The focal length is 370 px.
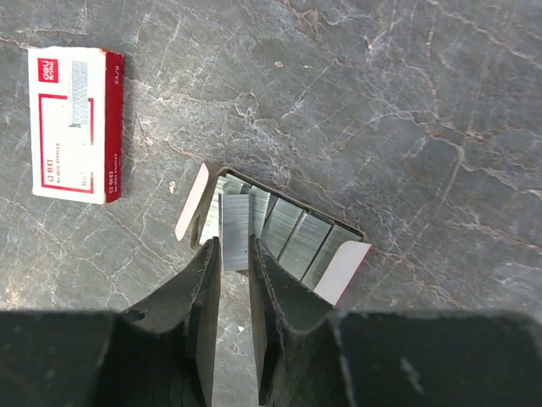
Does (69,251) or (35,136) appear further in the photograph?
(69,251)

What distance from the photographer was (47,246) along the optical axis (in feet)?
0.610

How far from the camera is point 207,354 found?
0.082 m

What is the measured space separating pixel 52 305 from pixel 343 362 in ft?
0.690

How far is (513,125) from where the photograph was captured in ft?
0.519

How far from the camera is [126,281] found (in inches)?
7.35

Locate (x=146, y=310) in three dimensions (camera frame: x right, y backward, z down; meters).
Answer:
(-0.026, -0.075, 0.023)

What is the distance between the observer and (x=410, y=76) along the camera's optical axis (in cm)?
15.7

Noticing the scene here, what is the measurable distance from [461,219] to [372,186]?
0.041 metres

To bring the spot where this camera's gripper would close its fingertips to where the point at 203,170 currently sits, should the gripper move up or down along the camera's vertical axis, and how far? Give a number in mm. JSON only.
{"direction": "up", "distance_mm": 32}

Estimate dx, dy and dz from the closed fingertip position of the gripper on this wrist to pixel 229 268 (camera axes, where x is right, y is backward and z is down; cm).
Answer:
(-0.3, -1.3, 1.2)

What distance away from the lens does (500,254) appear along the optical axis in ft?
0.557

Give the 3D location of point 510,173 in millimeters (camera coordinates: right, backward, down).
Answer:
(100, -162, -13)

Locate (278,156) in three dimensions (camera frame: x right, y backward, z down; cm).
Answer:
(0.3, -16.7, -2.1)

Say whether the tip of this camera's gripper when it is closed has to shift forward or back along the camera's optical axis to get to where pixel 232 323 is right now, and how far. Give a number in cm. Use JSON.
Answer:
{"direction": "forward", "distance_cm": 3.8}

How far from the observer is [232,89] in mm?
163

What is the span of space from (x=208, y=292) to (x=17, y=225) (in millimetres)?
154

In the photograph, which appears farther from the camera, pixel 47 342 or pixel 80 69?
pixel 80 69

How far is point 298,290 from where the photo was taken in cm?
9.3

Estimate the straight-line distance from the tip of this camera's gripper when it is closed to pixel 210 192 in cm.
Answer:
2.7

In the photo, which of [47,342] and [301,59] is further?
[301,59]

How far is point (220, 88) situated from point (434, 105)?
0.300ft

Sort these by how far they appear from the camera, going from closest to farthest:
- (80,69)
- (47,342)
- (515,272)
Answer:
1. (47,342)
2. (80,69)
3. (515,272)

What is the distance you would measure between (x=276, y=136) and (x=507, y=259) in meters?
0.115

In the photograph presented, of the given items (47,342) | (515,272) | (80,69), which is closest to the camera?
(47,342)

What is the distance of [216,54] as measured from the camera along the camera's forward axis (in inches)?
6.29

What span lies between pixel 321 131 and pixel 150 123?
7.9 cm
